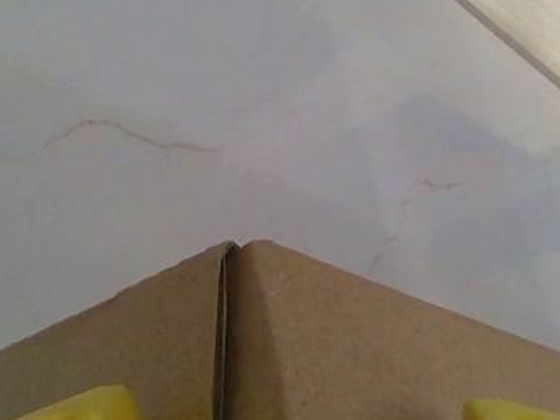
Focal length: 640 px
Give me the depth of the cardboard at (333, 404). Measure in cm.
8.6 centimetres
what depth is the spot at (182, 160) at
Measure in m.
0.304 metres
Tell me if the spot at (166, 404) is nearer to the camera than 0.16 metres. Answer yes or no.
yes
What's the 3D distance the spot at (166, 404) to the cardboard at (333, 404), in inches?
1.0 inches
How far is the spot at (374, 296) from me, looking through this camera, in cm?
10.8 centimetres
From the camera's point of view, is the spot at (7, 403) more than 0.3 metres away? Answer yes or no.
no
